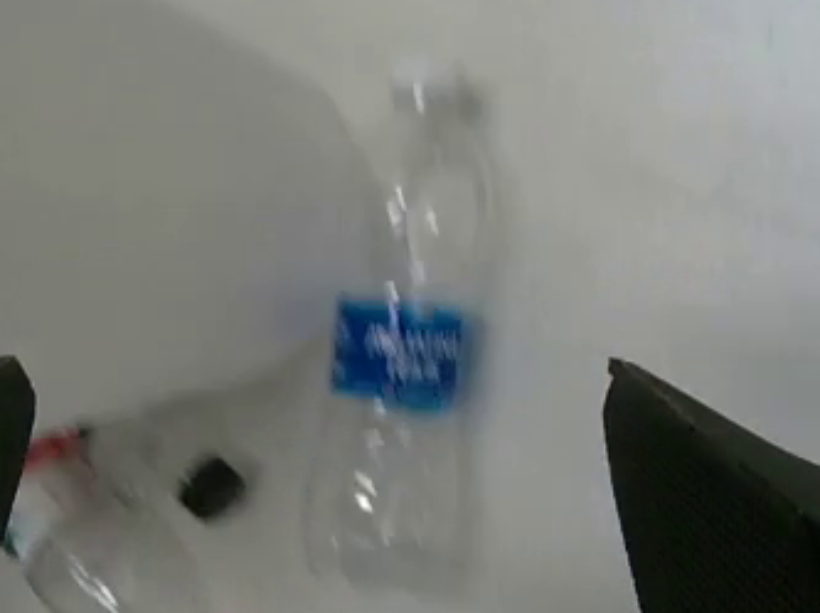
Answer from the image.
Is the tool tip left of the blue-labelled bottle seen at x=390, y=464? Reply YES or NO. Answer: YES.
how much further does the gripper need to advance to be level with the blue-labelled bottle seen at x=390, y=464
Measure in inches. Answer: 5.5 inches.
